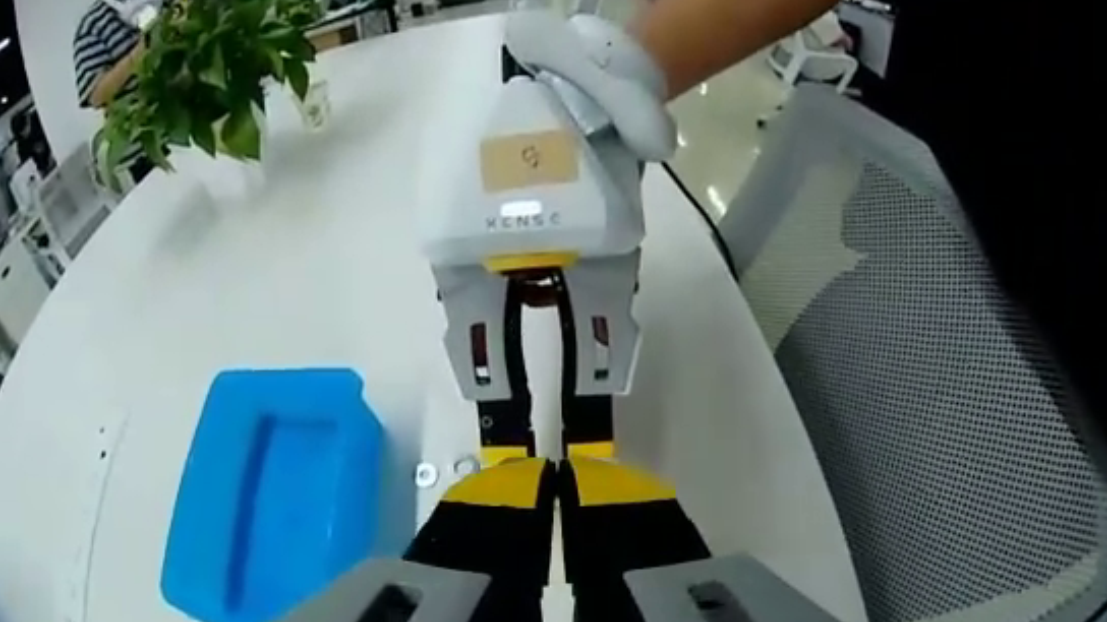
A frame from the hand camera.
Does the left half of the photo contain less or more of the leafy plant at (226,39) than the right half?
More
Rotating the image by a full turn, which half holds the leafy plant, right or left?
Left
